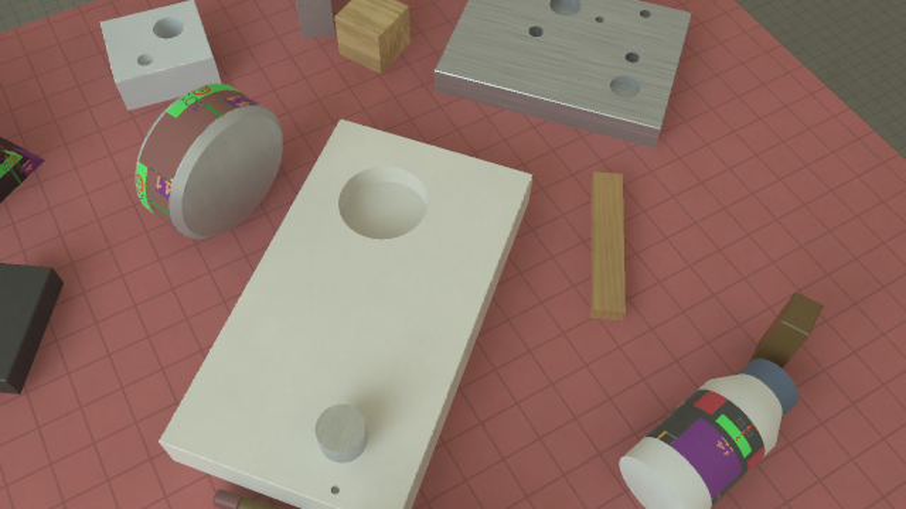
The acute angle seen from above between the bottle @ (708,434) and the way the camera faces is 49 deg.
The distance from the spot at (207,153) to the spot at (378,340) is 0.133 meters.
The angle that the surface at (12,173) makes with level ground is 90 deg.
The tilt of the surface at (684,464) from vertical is 87 deg.
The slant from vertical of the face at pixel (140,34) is 90 deg.
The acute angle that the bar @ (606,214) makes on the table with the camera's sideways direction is 85 deg.
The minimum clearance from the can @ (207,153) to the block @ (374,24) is 0.097 meters.
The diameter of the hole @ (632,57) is 0.009 meters.
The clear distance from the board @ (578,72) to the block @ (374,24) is 0.030 meters.
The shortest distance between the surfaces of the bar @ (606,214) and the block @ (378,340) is 0.038 meters.
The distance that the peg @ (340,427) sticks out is 0.016 meters.
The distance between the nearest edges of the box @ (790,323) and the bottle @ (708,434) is 0.008 meters.
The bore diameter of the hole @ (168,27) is 0.020 meters.
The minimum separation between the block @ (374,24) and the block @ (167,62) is 0.082 meters.
